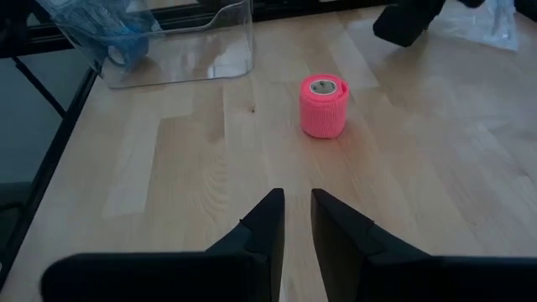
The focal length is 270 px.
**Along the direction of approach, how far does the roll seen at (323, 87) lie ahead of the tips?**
20.9 centimeters

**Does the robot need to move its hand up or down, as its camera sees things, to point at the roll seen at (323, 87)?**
Up

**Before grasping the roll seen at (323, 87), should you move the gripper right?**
Yes

